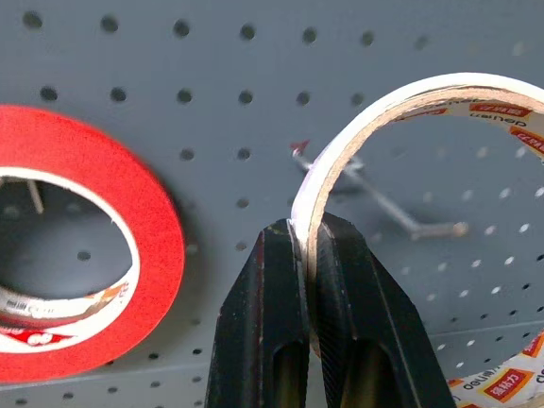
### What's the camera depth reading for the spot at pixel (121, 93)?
about 13.7 cm

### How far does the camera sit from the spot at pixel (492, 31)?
about 15.7 cm

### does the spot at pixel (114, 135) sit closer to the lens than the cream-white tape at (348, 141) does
no

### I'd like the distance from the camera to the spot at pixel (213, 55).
about 13.8 cm

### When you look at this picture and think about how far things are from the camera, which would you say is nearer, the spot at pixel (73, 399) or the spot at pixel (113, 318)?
the spot at pixel (113, 318)

